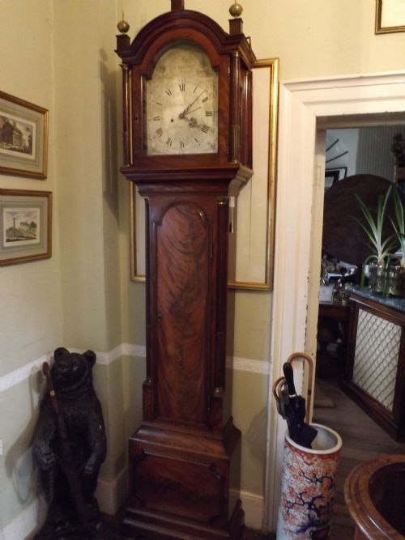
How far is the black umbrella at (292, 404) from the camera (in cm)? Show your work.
Edges: (282, 368), (311, 445)
Real size ≈ 29.5 cm
Apparent size = sqrt((311 - 282)^2 + (445 - 368)^2) = 82 px
Focal length ≈ 400 px
Depth = focal length * real size / apparent size = 400 * 29.5 / 82 = 143.9 cm
